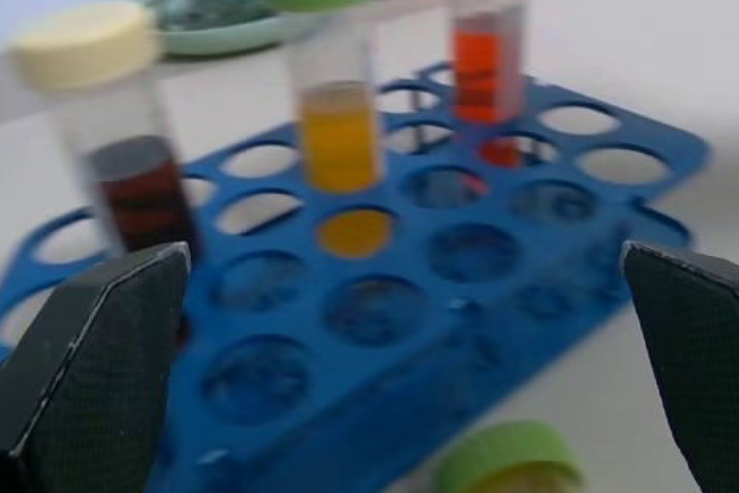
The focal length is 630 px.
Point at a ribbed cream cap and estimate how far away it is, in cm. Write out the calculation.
Location: (85, 46)
Edge pixels: (17, 63), (153, 29)
Apparent span = √((153 - 17)² + (63 - 29)²) = 140 px
Real span ≈ 3.3 cm
Depth = focal length × real span / apparent span = 630 × 3.3 / 140 = 14.8 cm
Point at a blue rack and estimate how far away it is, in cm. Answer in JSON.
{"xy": [328, 369], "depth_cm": 14.9}
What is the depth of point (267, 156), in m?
0.284
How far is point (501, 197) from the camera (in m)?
0.203
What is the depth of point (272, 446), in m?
0.137
